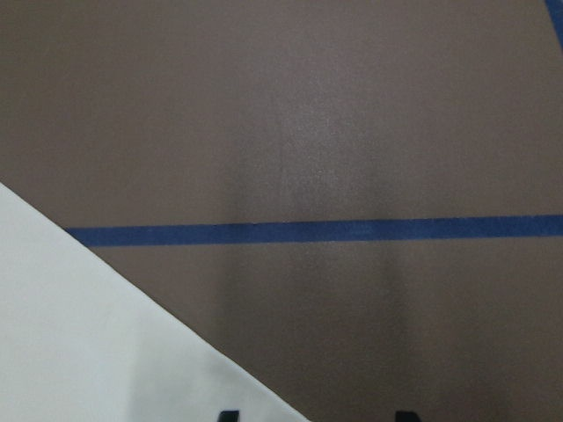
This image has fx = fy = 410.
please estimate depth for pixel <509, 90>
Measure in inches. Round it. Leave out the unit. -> 8
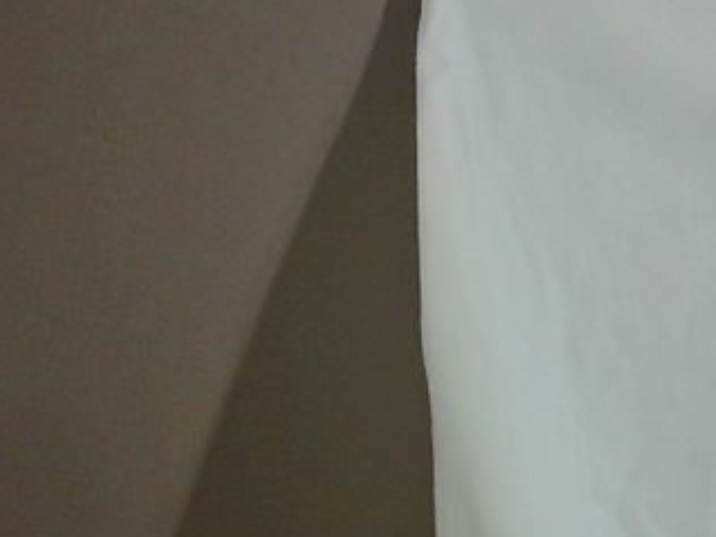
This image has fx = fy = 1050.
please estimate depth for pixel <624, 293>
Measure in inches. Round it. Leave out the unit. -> 11
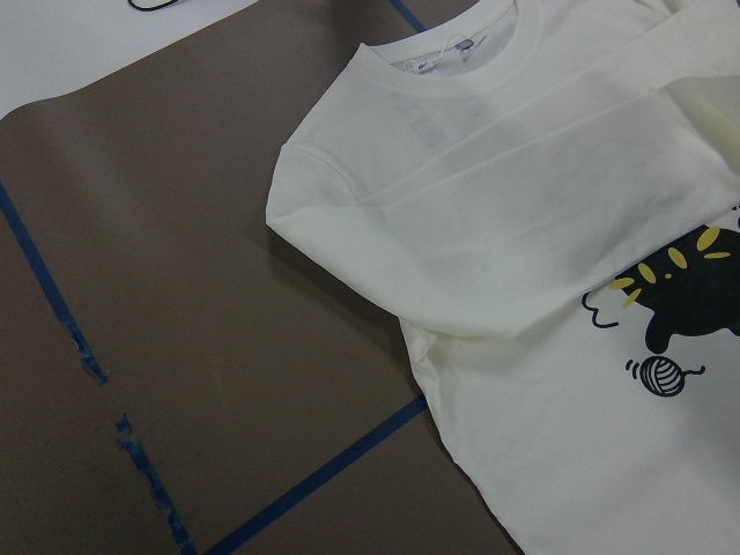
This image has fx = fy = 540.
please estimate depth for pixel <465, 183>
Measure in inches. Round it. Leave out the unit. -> 18
